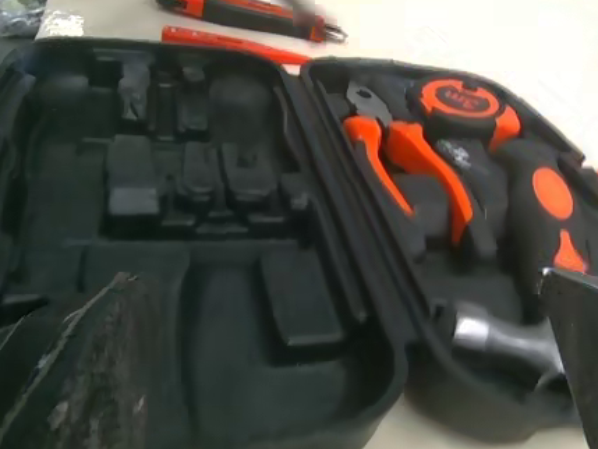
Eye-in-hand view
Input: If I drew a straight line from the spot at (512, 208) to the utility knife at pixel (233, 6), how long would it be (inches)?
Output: Roughly 11.7 in in a straight line.
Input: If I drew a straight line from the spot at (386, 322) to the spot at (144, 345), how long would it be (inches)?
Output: Roughly 4.3 in in a straight line.
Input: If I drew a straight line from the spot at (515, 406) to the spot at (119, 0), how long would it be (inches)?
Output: Roughly 16.5 in in a straight line.
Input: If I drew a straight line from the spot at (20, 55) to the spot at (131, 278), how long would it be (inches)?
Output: Roughly 9.6 in in a straight line.
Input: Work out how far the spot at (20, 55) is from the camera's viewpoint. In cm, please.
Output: Somewhere near 28.1 cm.
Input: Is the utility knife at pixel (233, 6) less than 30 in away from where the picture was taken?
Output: Yes
